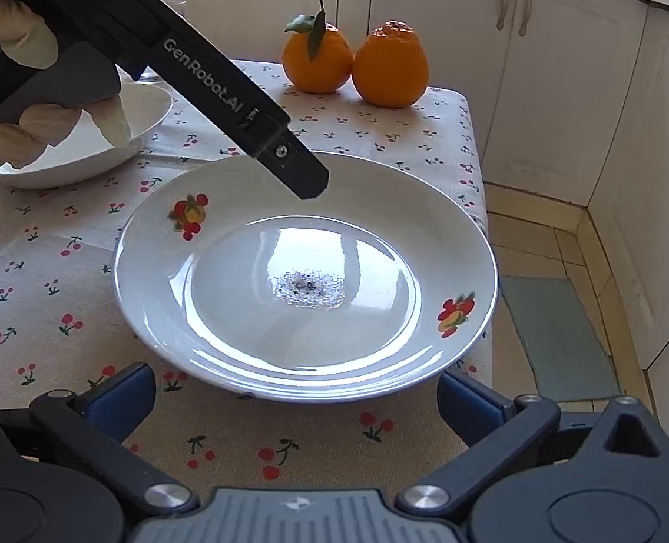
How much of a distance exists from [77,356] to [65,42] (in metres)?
0.137

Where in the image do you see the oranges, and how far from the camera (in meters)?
(388, 63), 0.399 meters

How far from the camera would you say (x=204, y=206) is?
23.6cm

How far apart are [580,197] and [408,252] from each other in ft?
4.081

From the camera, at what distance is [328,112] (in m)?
0.412

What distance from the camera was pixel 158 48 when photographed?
0.415 ft

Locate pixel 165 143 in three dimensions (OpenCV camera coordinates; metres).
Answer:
(-0.140, -0.108, 0.338)

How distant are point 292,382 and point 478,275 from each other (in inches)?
3.55

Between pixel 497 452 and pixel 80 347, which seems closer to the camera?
pixel 497 452

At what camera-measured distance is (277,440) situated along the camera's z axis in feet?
0.521

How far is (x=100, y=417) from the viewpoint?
0.089 metres

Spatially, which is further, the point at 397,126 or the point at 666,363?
the point at 666,363

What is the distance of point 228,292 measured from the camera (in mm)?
196

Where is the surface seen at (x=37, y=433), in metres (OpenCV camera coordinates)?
(-0.060, 0.034, 0.071)

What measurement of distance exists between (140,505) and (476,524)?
0.046 m

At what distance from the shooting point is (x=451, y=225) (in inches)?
8.31

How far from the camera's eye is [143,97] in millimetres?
355

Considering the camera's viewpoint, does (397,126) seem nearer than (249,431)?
No
